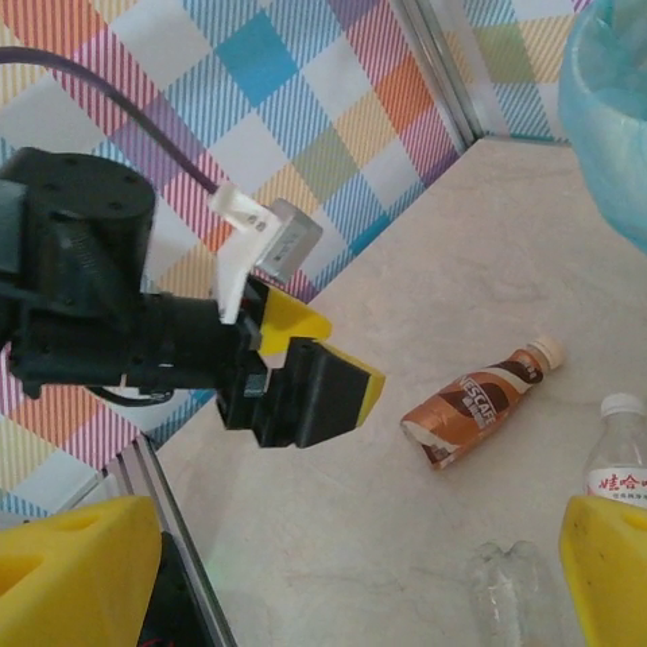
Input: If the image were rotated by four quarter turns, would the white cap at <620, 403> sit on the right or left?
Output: right
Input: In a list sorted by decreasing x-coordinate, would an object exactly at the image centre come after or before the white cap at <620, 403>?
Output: after
